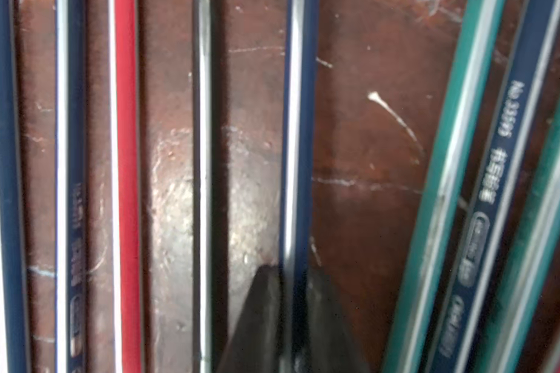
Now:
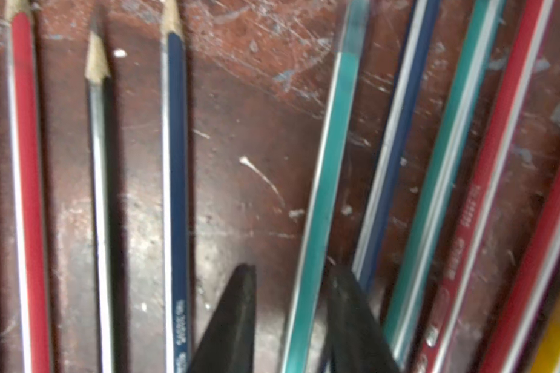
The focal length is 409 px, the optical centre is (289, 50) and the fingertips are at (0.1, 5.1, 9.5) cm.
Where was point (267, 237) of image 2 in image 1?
[399, 193]
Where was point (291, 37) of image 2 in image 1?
out of view
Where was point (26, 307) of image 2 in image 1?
[117, 241]
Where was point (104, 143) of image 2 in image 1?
[210, 63]
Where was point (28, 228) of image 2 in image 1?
[122, 153]
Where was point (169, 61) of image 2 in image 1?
out of view
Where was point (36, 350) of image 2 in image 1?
[125, 290]
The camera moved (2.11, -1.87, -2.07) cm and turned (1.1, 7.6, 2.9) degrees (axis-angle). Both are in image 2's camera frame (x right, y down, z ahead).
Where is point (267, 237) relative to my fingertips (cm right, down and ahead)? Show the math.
Same point in image 1: (399, 193)
Lens distortion: small
With the camera's turn undone = (399, 193) rotated by (-1.1, -7.6, -2.9) degrees = (350, 194)
Parallax in x = 350 - 267 = 83 px
Pixels from centre = 350 - 289 = 61 px
Depth = (focal length × move right - pixels from centre × move ahead) / parallax = (409 × 2.11 - 61 × (-2.07)) / 83 = (862.99 - (-126.27)) / 83 = 989.26 / 83 = 11.9 cm
Right of the camera ≈ -0.6 cm
Down from the camera ≈ 5.1 cm
From the fingertips = (right, down, depth) - fingertips = (-0.6, 5.1, 11.9) - (0.1, 5.1, 9.5) = (-0.7, 0.0, 2.4) cm
Between the fingers? no
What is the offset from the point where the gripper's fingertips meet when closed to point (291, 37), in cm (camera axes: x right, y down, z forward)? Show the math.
Same point in image 1: out of view, so can't triangulate
Depth by eye ≈ 12.1 cm
Right of the camera = (x - centre x) × depth / focal length = (291 - 289) × 12.1 / 409 = 0.1 cm
Down from the camera = (y - centre y) × depth / focal length = (37 - 50) × 12.1 / 409 = -0.4 cm
From the fingertips = (right, down, depth) - fingertips = (0.1, -0.4, 12.1) - (0.1, 5.1, 9.5) = (0.0, -5.5, 2.6) cm
Between the fingers? no
